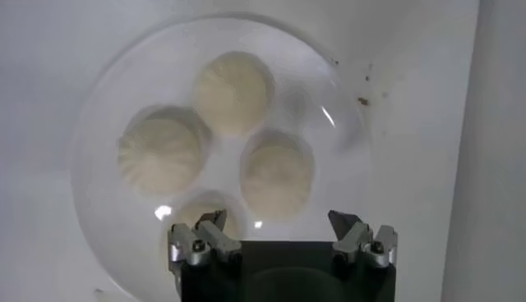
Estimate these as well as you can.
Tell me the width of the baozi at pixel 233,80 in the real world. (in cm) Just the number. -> 9.0
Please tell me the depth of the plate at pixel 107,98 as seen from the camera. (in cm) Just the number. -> 26.6
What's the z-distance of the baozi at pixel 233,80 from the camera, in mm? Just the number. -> 297
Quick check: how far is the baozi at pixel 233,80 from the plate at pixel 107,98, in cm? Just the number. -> 12.9
